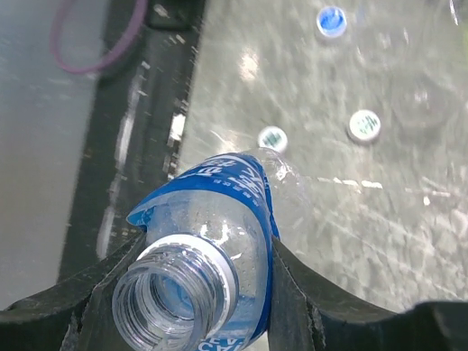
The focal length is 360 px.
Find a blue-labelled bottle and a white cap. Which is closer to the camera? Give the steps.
Blue-labelled bottle: at (193, 297), depth ≈ 9.0 cm
White cap: at (271, 137), depth ≈ 36.6 cm
Comparison: 9.0 < 36.6
Closer: blue-labelled bottle
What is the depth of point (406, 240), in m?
0.336
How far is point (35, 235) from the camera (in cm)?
41.8
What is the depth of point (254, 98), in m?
0.388
